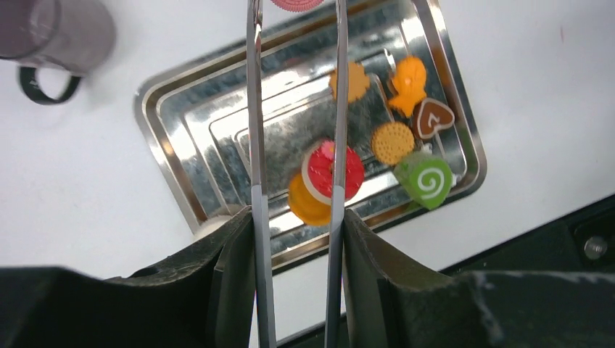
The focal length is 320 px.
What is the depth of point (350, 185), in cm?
32.5
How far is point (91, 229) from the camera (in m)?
0.363
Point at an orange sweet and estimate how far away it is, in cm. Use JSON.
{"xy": [408, 81], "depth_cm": 34.1}
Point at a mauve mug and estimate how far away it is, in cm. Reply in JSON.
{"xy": [56, 32], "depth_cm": 25.3}
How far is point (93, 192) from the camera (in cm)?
35.6
